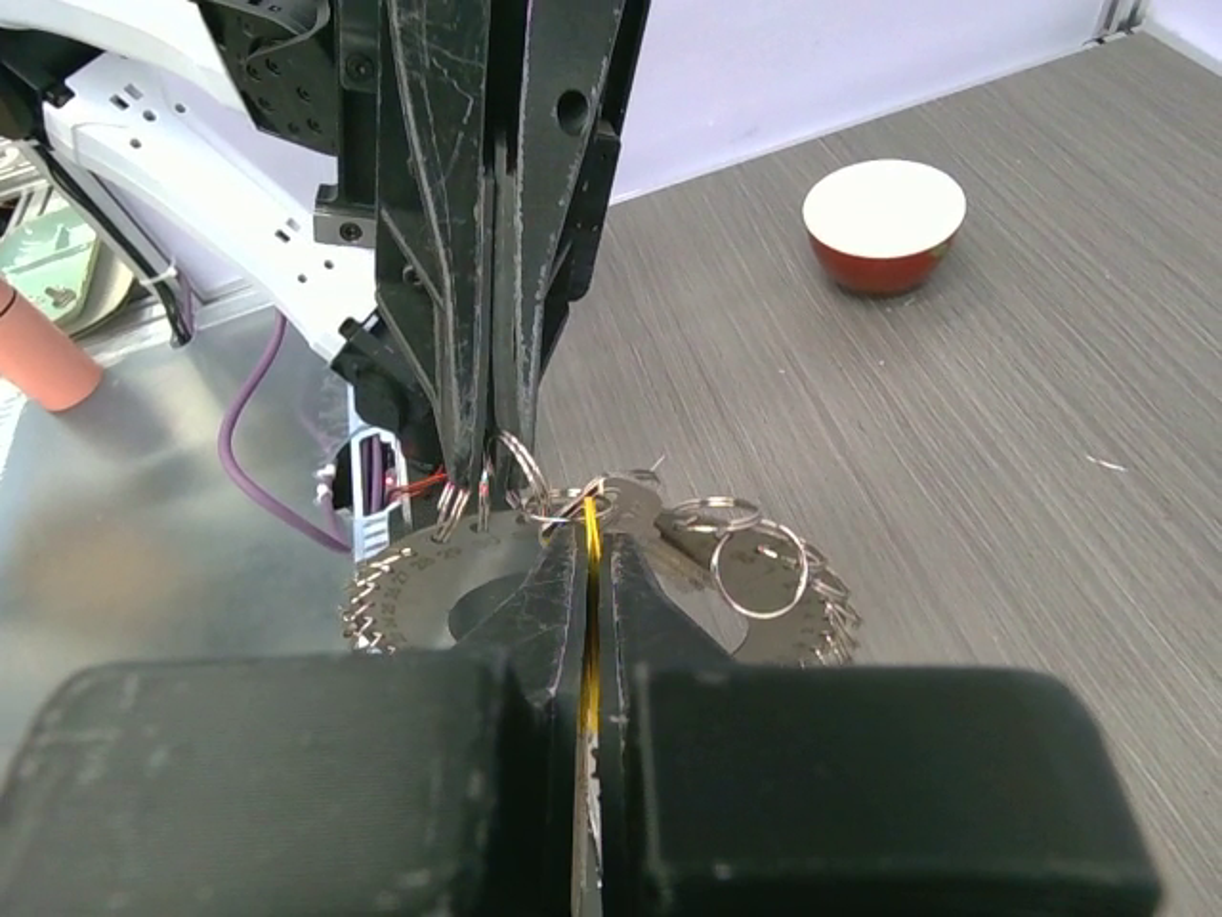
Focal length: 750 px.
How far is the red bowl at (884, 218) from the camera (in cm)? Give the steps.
Physical size ≈ 10.7 cm
Opposite edges: (806, 228), (959, 228)
Size in pixels = 959 - 806 = 153 px
Depth = focal length × physical size / size in pixels = 750 × 10.7 / 153 = 52.5 cm
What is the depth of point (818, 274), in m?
0.617
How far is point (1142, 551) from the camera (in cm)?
43.4
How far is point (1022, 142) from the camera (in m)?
0.661
